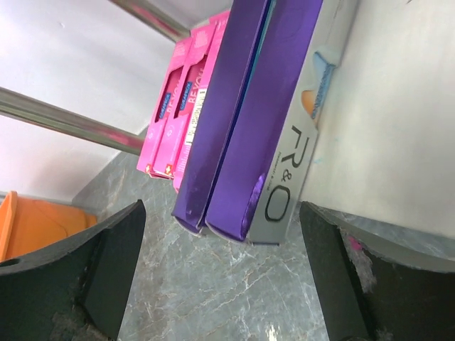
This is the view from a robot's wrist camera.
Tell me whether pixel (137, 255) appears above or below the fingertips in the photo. below
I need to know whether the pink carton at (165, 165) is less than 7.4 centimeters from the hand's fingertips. nope
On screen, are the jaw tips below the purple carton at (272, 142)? yep
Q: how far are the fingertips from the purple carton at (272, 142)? about 5.0 centimeters
